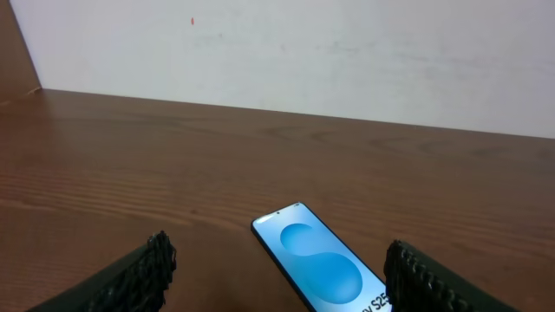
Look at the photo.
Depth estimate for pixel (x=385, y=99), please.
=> Roughly 23.1 inches.
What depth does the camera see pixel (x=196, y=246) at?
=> Roughly 11.6 inches.
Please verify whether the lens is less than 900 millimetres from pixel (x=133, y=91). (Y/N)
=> Y.
